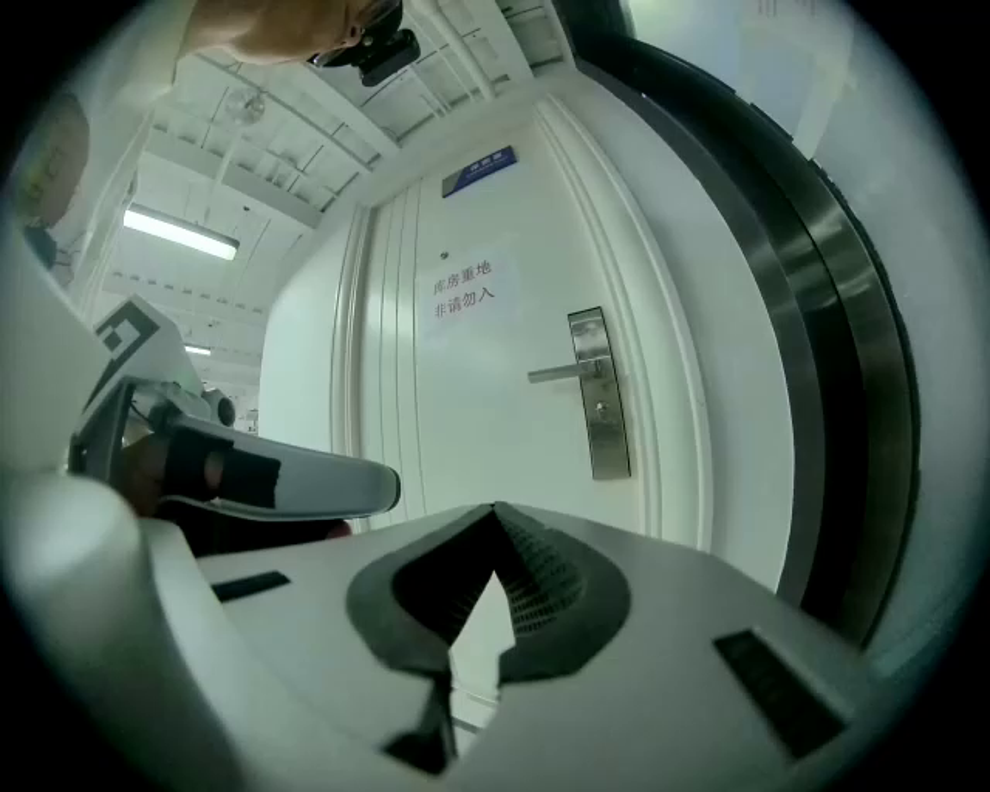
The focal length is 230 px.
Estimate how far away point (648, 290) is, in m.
0.347
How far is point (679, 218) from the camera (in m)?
0.331
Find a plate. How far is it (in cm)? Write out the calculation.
Position in the image: (599, 393)
Edges: (582, 398), (620, 391)
Size in the image = sqrt((620 - 582)^2 + (398 - 391)^2) = 39 px
Actual size ≈ 7.1 cm
Depth = focal length * actual size / size in the image = 230 * 7.1 / 39 = 41.9 cm
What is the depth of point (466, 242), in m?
0.611
